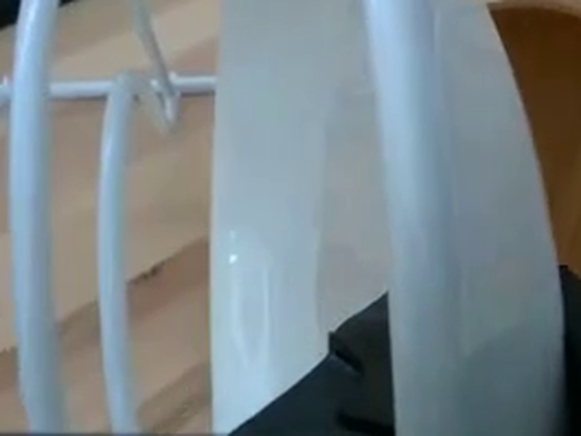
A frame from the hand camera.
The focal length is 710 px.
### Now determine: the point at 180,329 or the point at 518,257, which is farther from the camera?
The point at 180,329

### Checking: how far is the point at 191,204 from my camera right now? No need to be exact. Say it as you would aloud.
Thirteen inches

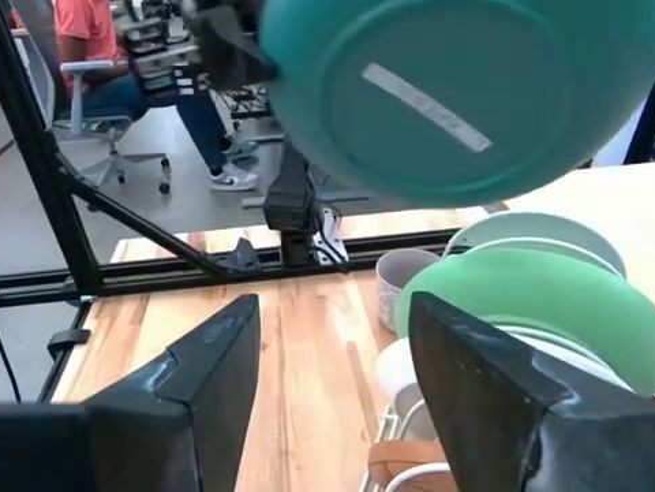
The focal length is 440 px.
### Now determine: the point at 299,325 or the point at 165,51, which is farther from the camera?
The point at 299,325

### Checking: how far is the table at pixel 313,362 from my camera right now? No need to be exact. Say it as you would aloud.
Twenty-four inches

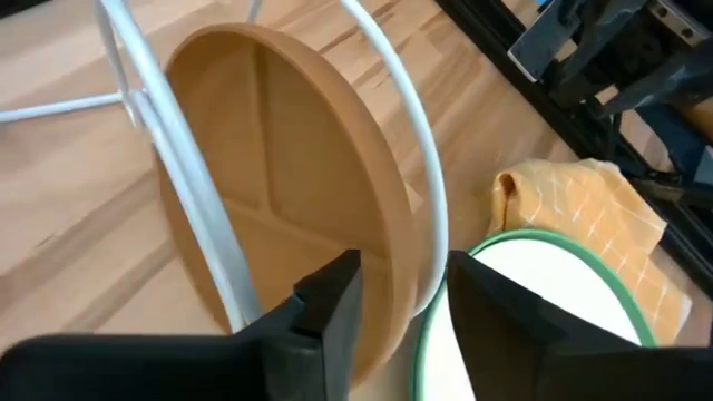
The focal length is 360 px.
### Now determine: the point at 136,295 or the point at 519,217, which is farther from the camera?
The point at 519,217

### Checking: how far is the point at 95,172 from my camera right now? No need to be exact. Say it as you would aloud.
Ten inches

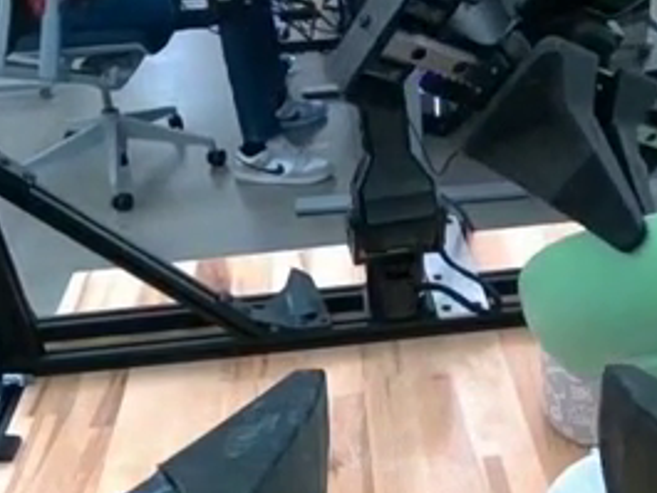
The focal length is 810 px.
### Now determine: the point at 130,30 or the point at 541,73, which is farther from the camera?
The point at 130,30

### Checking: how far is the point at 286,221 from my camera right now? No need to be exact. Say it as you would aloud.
Ninety-seven inches

